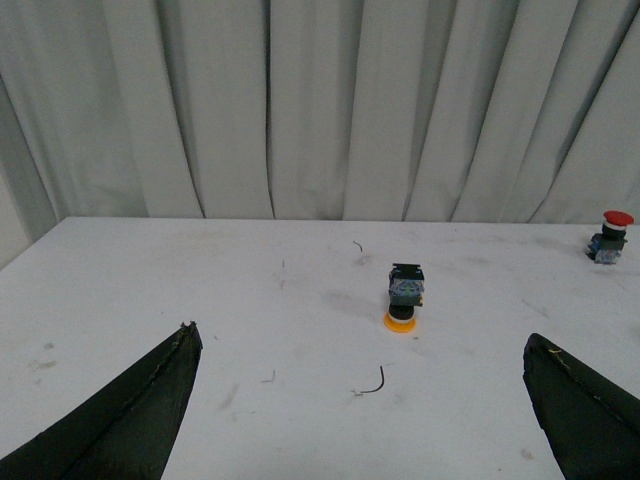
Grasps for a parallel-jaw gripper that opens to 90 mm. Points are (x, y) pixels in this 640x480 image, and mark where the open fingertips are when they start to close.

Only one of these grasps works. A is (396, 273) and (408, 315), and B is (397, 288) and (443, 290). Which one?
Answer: A

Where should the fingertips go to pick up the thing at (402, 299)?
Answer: [[374, 292], [434, 298]]

